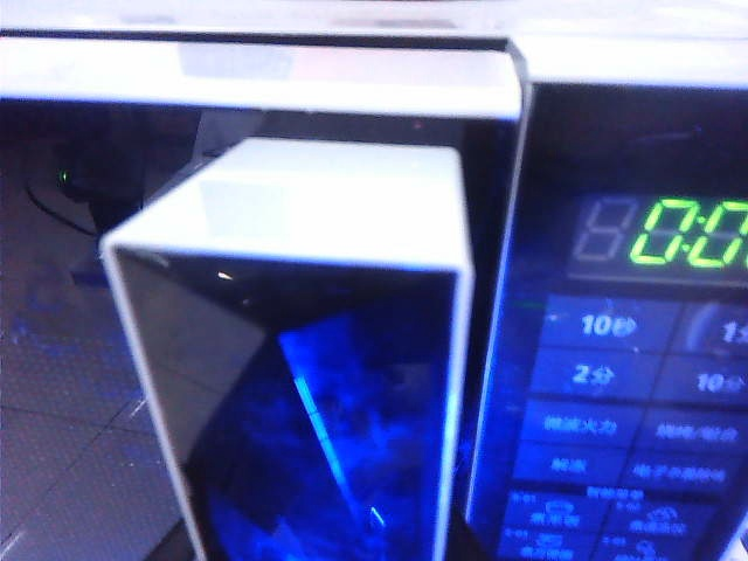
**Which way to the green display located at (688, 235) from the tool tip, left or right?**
right

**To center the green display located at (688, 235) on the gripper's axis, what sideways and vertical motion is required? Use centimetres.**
6.9 to the right, 3.4 up

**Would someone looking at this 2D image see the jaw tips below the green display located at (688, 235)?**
yes

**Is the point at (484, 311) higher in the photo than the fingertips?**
yes

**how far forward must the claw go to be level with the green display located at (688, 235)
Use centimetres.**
3.3

